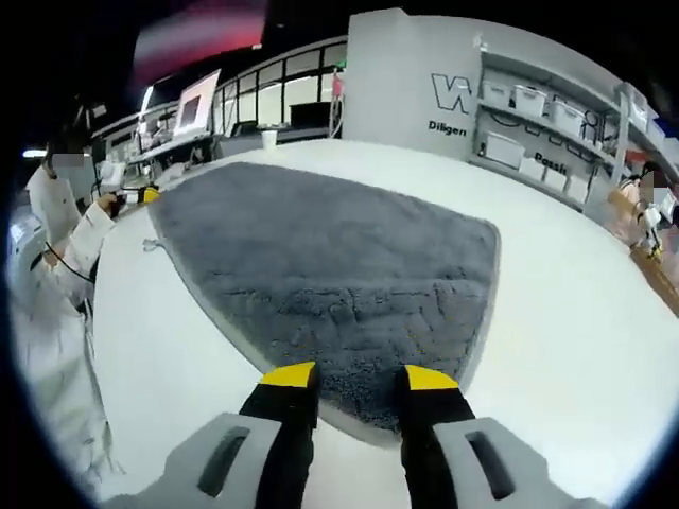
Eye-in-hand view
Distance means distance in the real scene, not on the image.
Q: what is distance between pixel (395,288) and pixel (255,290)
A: Around 111 mm
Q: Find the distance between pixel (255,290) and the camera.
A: Around 167 mm
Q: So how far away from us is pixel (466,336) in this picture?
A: Around 136 mm
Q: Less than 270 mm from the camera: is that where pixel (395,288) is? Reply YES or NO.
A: YES
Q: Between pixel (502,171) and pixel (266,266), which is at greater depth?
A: Pixel (502,171)
